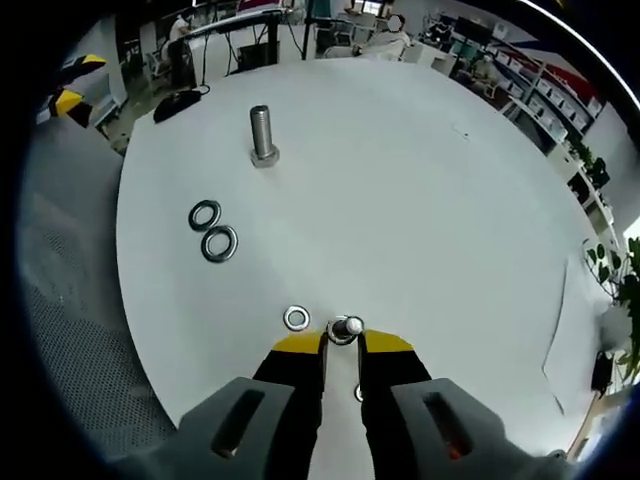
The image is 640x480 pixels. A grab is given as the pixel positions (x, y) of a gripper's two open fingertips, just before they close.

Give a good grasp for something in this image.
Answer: [[243, 133], [281, 134]]

